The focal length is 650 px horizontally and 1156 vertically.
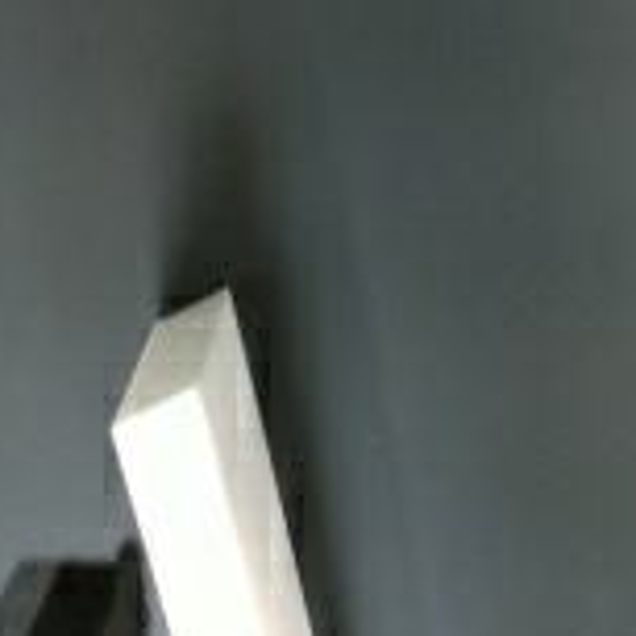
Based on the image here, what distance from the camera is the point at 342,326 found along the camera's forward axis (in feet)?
0.567

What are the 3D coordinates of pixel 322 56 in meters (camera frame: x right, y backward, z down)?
(0.001, -0.156, -0.035)

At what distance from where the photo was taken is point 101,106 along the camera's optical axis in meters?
0.165

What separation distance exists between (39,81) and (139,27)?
1.04 inches

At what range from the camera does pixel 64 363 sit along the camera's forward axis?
0.602ft

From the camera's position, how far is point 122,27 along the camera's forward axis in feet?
0.522

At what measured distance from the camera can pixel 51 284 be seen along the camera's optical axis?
178mm

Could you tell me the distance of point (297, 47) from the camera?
156 mm

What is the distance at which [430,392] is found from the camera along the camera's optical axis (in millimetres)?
175

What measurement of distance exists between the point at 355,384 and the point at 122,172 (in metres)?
0.067

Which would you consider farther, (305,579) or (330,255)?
(305,579)

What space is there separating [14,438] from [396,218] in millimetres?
111

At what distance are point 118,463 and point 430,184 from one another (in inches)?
3.80

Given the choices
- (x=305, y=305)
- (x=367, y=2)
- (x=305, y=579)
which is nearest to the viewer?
(x=367, y=2)

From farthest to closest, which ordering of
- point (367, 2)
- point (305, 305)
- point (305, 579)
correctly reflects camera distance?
point (305, 579) → point (305, 305) → point (367, 2)

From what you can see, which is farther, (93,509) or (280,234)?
(93,509)

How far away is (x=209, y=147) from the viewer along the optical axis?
164 mm

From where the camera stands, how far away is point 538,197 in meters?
0.158

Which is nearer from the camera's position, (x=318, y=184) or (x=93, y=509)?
(x=318, y=184)

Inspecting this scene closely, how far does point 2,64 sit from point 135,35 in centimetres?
3.3

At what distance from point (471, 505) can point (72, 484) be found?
11.1 centimetres

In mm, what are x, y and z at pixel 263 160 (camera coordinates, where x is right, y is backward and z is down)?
(-13, -164, -22)

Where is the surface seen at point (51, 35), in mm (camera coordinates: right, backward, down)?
(-63, -162, -38)
